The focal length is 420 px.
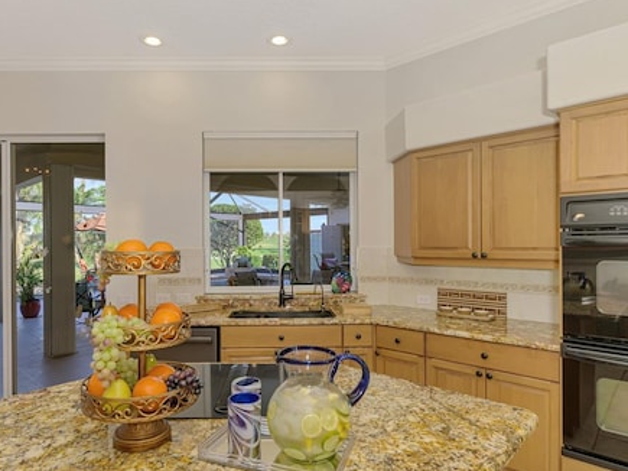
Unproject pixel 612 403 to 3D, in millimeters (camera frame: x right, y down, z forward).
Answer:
(1441, 820, 2107)

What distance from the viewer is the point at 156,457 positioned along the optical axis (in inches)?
38.1

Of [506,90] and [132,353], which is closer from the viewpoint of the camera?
[132,353]

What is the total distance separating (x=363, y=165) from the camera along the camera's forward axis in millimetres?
3651

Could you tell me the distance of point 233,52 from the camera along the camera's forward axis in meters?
3.43

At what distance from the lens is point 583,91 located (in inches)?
88.6

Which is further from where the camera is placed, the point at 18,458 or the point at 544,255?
the point at 544,255

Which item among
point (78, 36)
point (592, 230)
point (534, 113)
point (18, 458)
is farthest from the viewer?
point (78, 36)

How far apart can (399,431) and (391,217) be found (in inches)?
102

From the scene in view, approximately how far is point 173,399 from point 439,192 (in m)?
2.52

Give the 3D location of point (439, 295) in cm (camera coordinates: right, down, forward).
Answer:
(95, 46, 326)

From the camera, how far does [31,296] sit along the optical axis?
348cm

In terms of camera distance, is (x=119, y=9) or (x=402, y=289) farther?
(x=402, y=289)

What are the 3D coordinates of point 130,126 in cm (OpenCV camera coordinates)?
(-156, -92, 348)

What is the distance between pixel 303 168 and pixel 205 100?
1.01 metres

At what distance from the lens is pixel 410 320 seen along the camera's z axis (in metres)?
2.92

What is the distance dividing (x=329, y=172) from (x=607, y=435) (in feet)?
8.47

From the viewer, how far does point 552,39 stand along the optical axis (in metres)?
2.92

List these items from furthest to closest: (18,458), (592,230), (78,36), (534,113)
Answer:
1. (78,36)
2. (534,113)
3. (592,230)
4. (18,458)

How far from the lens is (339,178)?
3775mm

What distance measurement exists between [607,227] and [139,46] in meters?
3.36

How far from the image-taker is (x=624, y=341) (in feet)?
6.84

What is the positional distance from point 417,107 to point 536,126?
80 centimetres
